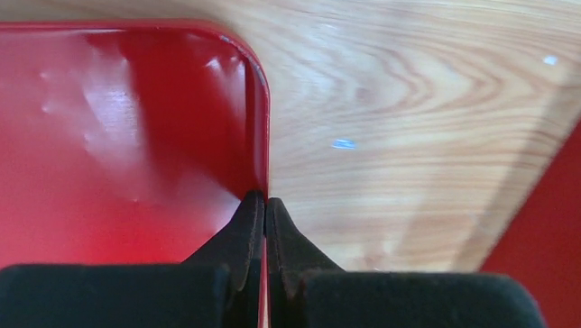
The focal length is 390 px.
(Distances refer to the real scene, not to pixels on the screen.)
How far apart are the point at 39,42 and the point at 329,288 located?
111 mm

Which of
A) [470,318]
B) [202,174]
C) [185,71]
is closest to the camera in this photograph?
[470,318]

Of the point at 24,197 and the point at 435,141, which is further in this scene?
the point at 435,141

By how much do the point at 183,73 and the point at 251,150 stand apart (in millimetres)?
36

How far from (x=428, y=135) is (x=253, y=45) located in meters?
0.08

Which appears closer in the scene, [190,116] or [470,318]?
[470,318]

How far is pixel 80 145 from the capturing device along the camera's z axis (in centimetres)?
12.4

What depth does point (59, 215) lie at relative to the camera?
0.14 meters

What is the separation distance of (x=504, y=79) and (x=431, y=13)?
0.04m

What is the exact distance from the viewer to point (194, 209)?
0.487ft

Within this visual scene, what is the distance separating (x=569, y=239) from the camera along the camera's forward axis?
17.2 centimetres

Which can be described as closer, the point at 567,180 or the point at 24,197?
the point at 24,197

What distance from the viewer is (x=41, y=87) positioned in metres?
0.11

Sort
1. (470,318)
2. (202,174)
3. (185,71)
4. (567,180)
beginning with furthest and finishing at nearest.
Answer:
(567,180) → (202,174) → (185,71) → (470,318)

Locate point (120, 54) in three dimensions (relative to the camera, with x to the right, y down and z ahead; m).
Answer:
(-0.050, -0.032, 0.110)

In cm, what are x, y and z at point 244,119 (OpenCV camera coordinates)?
(-1.6, -1.5, 13.1)

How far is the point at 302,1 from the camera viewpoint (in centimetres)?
11.4

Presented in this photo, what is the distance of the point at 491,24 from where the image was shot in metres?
0.13

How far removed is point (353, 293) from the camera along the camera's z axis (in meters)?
0.03

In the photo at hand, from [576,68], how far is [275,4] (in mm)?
121

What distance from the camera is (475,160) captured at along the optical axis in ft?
0.56

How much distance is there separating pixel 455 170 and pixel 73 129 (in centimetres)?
15.0

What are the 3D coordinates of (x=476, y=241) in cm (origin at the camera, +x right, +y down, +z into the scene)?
(9.6, 4.0, 20.7)
